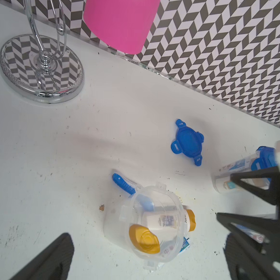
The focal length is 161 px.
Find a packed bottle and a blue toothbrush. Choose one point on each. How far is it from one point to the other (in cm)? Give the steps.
Packed bottle: pixel (143, 238), depth: about 19.1 cm
Blue toothbrush: pixel (122, 183), depth: about 32.8 cm
Gap in the image plane: about 5.0 cm
Depth gap = 32.8 - 19.1 = 13.7 cm
Distance = sqrt(gap in the image plane^2 + depth gap^2) = sqrt(5.0^2 + 13.7^2) = 14.6 cm
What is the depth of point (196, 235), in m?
0.368
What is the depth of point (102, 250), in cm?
28.0
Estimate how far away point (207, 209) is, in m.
0.408
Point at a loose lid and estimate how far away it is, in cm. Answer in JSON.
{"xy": [187, 142], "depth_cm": 44.7}
